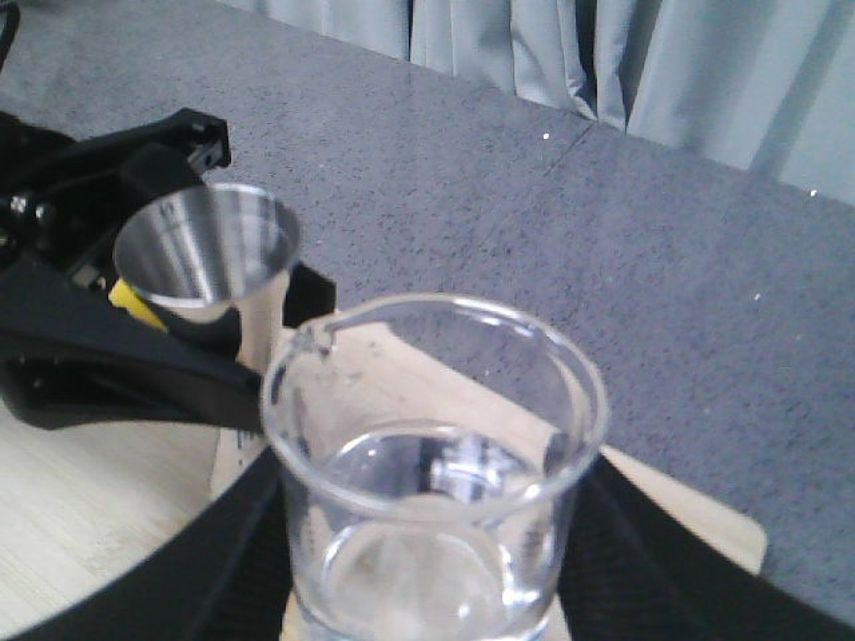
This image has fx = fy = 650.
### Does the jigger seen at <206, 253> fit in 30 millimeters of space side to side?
no

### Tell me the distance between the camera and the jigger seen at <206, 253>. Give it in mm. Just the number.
186

